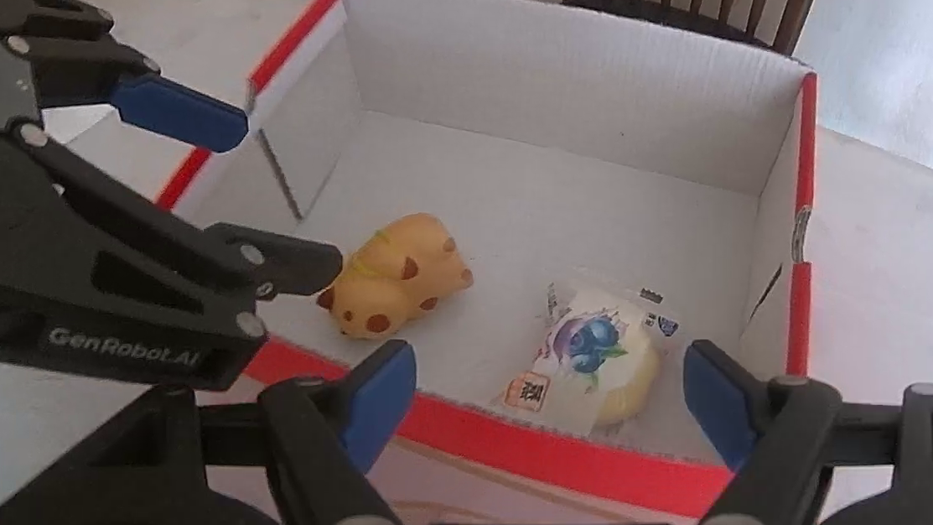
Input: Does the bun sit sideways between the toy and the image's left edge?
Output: no
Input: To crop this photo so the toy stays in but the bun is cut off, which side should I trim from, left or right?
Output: right
